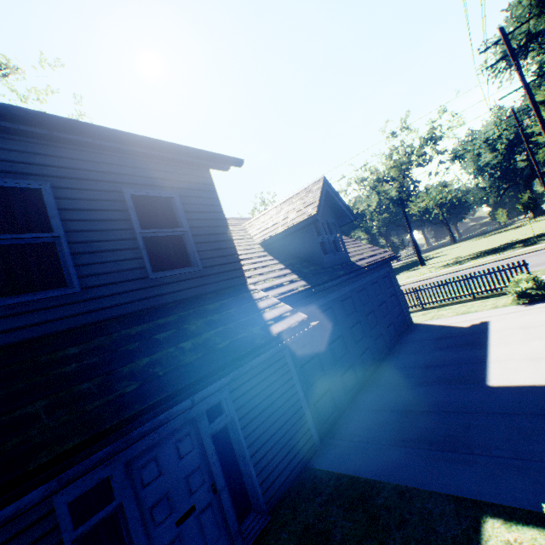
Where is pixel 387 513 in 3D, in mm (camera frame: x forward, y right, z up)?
(4023, 1704, -3565)

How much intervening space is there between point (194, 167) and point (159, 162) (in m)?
0.81

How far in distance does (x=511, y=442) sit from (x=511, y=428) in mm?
380

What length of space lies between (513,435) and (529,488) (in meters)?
1.15

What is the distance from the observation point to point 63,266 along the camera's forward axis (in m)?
3.65

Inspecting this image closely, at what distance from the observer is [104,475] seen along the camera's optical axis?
330 centimetres

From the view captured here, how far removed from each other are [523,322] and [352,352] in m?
5.96

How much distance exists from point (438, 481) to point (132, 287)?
5.64m

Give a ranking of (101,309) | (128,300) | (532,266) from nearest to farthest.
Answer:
(101,309), (128,300), (532,266)

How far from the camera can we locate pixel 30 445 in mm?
2184

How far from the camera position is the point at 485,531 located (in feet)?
11.0

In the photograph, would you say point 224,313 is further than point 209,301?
No

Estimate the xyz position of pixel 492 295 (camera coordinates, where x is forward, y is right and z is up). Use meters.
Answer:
(13.35, 10.79, -1.15)

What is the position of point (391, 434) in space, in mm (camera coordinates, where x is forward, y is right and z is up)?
(5734, 2500, -3414)

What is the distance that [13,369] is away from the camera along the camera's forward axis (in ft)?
9.20

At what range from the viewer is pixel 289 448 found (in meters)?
5.49

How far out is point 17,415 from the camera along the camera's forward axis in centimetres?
238

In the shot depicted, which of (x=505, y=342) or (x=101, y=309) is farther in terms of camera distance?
(x=505, y=342)

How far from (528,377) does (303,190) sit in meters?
8.23

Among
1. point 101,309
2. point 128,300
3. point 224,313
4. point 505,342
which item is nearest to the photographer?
point 101,309

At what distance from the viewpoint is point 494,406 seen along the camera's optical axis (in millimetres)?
5512

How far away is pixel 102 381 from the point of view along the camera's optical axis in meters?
2.88

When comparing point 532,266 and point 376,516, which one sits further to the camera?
point 532,266
